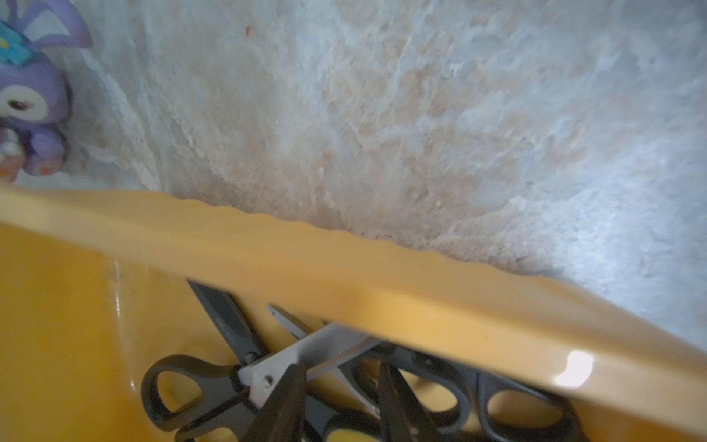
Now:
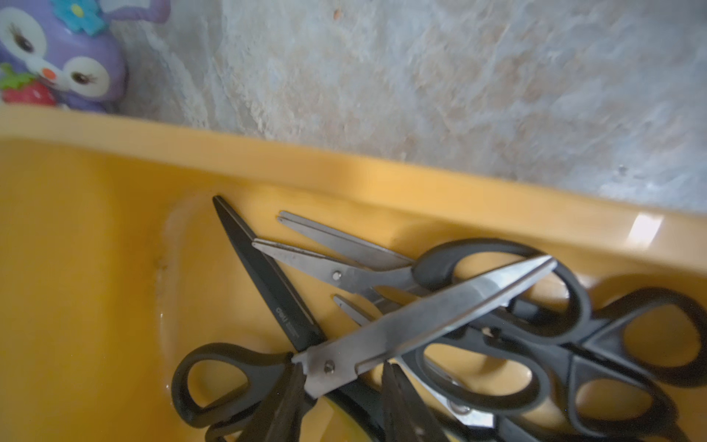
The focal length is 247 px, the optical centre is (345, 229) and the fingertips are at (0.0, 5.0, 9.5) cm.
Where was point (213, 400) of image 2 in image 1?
[179, 406]
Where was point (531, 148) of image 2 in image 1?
[440, 163]
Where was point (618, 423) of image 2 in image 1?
[528, 431]
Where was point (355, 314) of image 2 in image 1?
[292, 326]
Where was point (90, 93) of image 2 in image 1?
[30, 117]
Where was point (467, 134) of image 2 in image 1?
[379, 149]
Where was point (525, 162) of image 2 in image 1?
[435, 176]
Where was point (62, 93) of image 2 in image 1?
[6, 119]
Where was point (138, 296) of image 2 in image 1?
[95, 306]
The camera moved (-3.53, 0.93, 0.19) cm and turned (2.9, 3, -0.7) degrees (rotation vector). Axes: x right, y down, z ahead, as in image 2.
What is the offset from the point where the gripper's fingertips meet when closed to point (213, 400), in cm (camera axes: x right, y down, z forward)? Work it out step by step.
Same point in image 1: (179, 406)
Lens distortion: small
Without the rotation = (179, 406) rotated by (-2.9, -3, 0.7) degrees = (150, 431)
Parallax in x = 150 − 213 = -63 px
Pixels from centre = 150 − 345 = -195 px
Depth = (focal length × move right − pixels from centre × move ahead) ÷ parallax = (247 × (-3.53) − (-195) × 0.19) ÷ (-63) = (-871.91 − (-37.05)) ÷ (-63) = -834.86 ÷ (-63) = 13.3 cm
Right of the camera ≈ -7.1 cm
Down from the camera ≈ 8.6 cm
Offset = (right, down, depth) − fingertips = (-7.1, 8.6, 13.3) − (0.0, 5.0, 9.5) = (-7.1, 3.6, 3.8) cm
Between the fingers? no
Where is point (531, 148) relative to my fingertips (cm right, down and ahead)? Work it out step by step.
Same point in image 1: (440, 163)
Lens distortion: small
Without the rotation = (440, 163) rotated by (-2.9, -3, 0.7) degrees = (425, 178)
Parallax in x = 425 − 531 = -106 px
Pixels from centre = 425 − 345 = 80 px
Depth = (focal length × move right − pixels from centre × move ahead) ÷ parallax = (247 × (-3.53) − 80 × 0.19) ÷ (-106) = (-871.91 − 15.2) ÷ (-106) = -887.11 ÷ (-106) = 8.4 cm
Right of the camera = (x − centre x) × depth ÷ focal length = (531 − 345) × 8.4 ÷ 247 = 6.3 cm
Down from the camera = (y − centre y) × depth ÷ focal length = (148 − 229) × 8.4 ÷ 247 = -2.8 cm
Offset = (right, down, depth) − fingertips = (6.3, -2.8, 8.4) − (0.0, 5.0, 9.5) = (6.3, -7.8, -1.1) cm
Between the fingers? no
